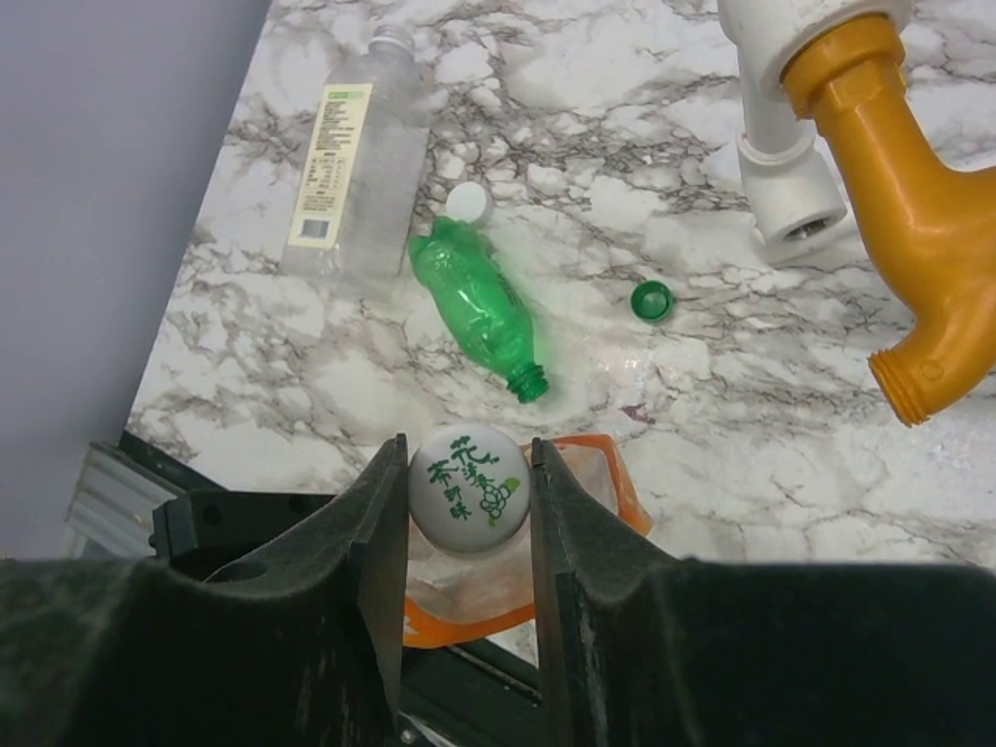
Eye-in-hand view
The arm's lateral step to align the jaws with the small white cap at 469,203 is 2.1 cm to the left.
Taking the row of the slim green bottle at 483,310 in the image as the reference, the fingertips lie below it.
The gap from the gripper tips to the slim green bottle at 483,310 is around 31.4 cm.
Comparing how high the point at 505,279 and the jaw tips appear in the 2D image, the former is higher.
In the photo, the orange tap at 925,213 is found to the right of the gripper.
